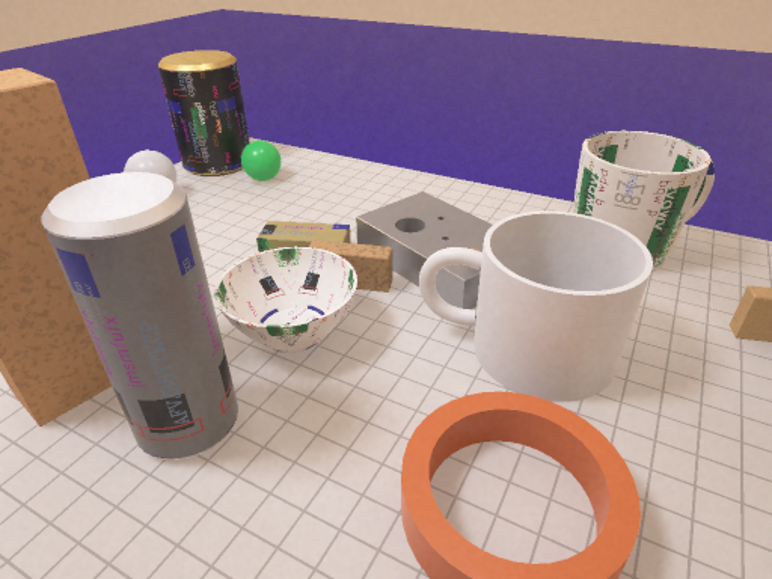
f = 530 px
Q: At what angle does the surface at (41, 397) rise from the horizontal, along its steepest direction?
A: roughly 90°
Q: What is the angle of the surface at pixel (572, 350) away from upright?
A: roughly 1°
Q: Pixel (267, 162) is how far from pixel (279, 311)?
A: roughly 0.219 metres
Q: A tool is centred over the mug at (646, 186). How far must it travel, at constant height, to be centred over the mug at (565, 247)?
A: roughly 0.149 metres
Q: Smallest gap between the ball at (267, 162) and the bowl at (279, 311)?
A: roughly 0.194 metres
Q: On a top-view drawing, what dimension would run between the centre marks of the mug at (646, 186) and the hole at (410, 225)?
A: roughly 0.167 metres
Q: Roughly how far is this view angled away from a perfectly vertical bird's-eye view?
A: roughly 55°
